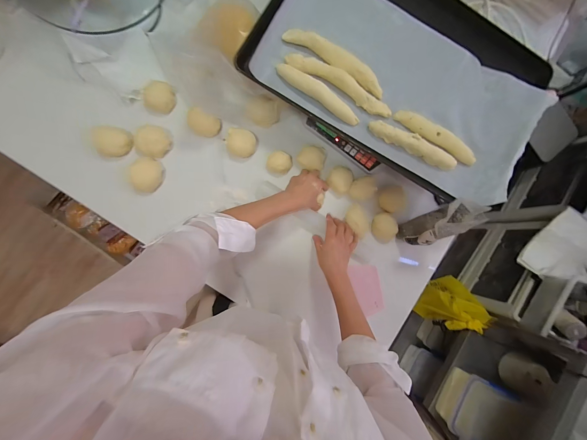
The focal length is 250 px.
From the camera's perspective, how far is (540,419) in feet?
2.442

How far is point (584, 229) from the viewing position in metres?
0.981

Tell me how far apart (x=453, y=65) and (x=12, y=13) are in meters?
0.962

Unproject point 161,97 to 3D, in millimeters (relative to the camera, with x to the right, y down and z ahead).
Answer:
(-296, -275, 570)

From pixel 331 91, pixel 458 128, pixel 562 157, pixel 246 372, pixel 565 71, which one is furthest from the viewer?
pixel 565 71

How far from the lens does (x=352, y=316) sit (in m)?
0.476

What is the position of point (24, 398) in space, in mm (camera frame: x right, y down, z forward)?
(-148, 98, 139)

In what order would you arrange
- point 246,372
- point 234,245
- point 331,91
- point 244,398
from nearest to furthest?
point 244,398 < point 246,372 < point 234,245 < point 331,91

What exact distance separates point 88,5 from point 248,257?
1.918 ft

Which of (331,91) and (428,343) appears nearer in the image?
(331,91)

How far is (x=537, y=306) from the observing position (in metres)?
0.947

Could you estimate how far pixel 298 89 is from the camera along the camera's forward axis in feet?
1.717

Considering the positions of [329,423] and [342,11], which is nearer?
[329,423]

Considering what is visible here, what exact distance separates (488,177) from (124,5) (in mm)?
858

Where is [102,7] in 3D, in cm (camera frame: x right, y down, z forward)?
(-38.4, -42.7, 50.9)

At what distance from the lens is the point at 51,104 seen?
586mm

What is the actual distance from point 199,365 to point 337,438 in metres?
0.127

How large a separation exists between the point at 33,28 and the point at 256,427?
881mm

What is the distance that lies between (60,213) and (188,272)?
128.5 cm

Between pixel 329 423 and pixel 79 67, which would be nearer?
pixel 329 423

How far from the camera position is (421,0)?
572mm

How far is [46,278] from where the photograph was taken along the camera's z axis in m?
1.347

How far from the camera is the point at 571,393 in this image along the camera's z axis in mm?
697
